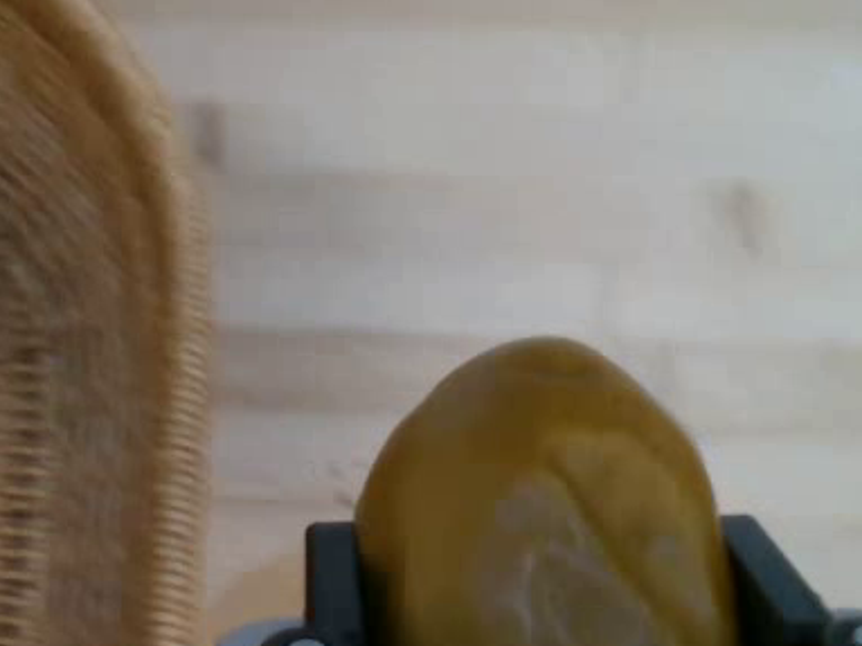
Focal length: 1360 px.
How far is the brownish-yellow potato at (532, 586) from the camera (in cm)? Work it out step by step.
True size ~ 4.2 cm
Endpoints: (380, 617), (722, 549)
Size in pixels = sqrt((722 - 380)**2 + (617 - 549)**2) = 349 px
Distance = focal length * true size / size in pixels = 1360 * 4.2 / 349 = 16.4 cm
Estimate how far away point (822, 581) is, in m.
0.351
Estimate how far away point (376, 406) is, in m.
0.370
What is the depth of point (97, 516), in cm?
35.0
